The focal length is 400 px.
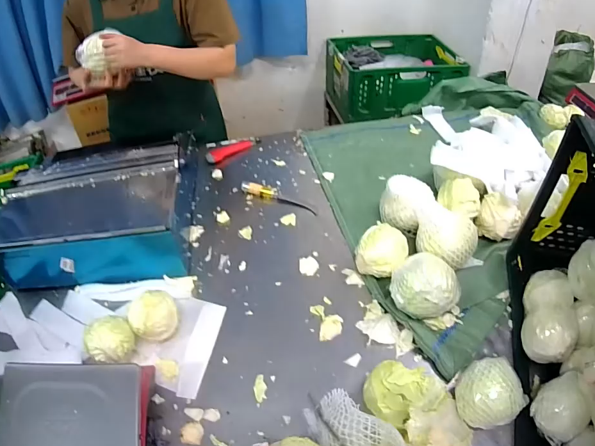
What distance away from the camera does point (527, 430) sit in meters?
0.543

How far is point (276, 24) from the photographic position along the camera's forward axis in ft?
5.051

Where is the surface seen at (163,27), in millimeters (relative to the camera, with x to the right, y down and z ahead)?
(-335, -479, 845)

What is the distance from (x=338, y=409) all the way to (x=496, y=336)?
36.7cm

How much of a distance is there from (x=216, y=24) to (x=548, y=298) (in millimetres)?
944

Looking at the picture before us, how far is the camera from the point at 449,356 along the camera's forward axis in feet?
2.145

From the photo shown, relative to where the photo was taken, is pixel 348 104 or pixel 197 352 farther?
pixel 348 104

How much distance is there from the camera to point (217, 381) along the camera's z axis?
0.651m

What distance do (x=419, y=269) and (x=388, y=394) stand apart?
0.740 feet

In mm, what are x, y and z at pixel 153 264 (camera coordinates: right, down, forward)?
(-304, 87, 791)

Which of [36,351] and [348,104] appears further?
[348,104]

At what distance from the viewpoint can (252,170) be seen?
3.378 feet

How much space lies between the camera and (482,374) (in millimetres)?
541

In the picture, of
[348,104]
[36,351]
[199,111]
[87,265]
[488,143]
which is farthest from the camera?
[348,104]

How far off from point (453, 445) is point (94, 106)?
1572 mm

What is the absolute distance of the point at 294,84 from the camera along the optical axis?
1.853 metres

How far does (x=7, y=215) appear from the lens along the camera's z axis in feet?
2.313

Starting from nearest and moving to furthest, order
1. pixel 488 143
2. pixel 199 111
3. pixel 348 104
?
pixel 488 143, pixel 199 111, pixel 348 104

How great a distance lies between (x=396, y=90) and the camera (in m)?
1.586

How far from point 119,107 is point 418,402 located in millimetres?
1022

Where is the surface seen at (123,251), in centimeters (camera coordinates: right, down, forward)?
(-36.7, 6.0, 77.3)

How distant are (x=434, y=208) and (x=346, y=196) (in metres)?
0.250

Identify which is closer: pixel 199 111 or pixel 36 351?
pixel 36 351
